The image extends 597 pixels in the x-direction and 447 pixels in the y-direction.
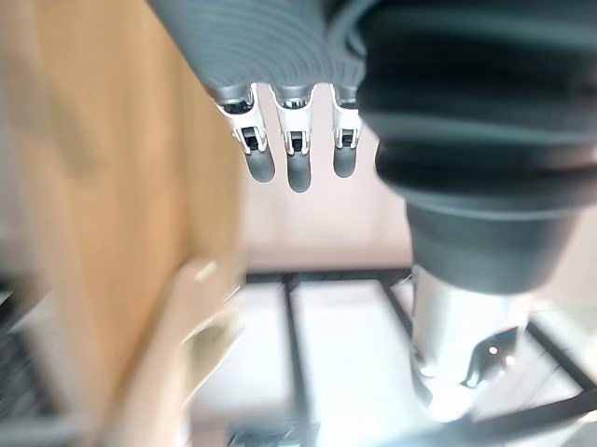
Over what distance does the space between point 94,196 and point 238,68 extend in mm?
98

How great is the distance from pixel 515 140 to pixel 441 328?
0.139 feet

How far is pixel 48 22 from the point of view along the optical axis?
114mm

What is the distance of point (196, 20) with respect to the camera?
60 millimetres

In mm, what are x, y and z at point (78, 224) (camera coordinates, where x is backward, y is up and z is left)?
(-123, 3, 100)

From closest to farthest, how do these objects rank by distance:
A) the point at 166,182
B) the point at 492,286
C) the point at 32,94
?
1. the point at 492,286
2. the point at 32,94
3. the point at 166,182

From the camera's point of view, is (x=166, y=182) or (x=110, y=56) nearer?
(x=110, y=56)

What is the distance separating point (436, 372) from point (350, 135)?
4.89 inches

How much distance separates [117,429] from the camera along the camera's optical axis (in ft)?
0.576

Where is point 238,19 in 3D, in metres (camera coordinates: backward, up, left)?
(-0.058, 0.044, 0.014)

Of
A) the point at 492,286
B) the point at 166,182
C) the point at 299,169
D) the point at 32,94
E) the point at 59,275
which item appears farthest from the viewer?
the point at 166,182

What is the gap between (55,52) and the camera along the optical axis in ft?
0.388

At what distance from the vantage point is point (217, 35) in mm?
61

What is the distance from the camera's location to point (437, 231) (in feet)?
0.203

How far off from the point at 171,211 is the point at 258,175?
0.120 metres

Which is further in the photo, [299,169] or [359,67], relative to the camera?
[299,169]

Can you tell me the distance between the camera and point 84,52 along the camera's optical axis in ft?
0.425

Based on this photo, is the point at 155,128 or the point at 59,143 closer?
the point at 59,143

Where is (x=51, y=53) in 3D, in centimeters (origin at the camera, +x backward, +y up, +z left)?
(-11.7, 7.5, 10.7)

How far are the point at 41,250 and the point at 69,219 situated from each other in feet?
0.066

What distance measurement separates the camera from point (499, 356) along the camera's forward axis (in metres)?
0.071

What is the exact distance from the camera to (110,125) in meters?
0.137

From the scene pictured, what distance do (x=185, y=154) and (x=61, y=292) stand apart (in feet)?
0.539
